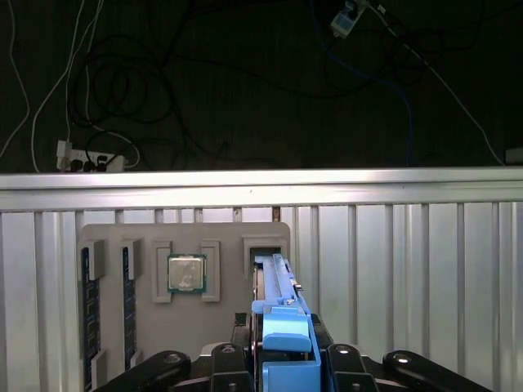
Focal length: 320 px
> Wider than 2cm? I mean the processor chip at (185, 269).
yes
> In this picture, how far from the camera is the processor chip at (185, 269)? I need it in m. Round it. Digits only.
0.31
